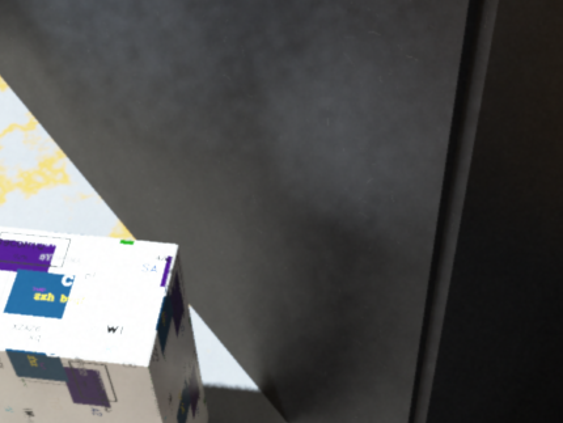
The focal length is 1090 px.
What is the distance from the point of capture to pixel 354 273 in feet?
1.318

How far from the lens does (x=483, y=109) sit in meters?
0.286

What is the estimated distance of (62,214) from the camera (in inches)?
26.61

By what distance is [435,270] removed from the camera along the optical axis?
13.80 inches

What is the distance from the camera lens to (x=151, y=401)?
44.9 cm

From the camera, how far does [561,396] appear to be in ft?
1.733
